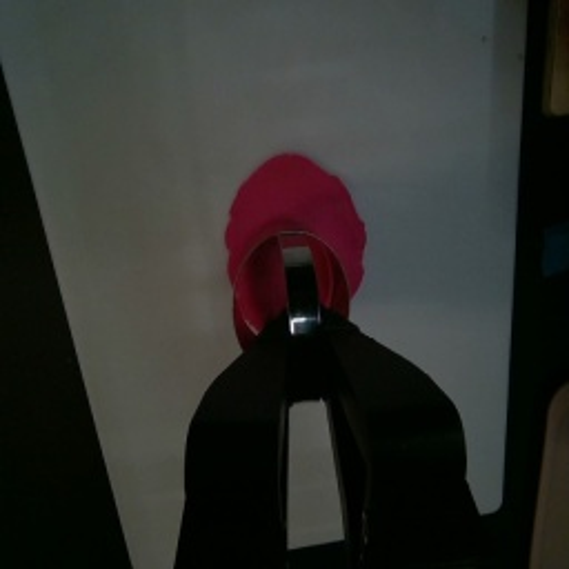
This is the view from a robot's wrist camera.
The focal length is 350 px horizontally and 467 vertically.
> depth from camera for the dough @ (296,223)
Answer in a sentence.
The camera's distance to the dough @ (296,223) comes out to 18.9 cm.
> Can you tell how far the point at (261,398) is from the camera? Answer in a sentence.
The estimated depth of the point at (261,398) from the camera is 8.1 cm.
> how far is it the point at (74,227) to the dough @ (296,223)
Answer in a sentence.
The 3D distance between the point at (74,227) and the dough @ (296,223) comes to 12.5 cm.
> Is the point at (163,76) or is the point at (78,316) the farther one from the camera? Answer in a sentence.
Looking at the point at (163,76) and the point at (78,316), the one further back is the point at (78,316).
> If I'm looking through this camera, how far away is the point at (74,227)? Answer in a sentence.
The depth of the point at (74,227) is 19.4 cm.
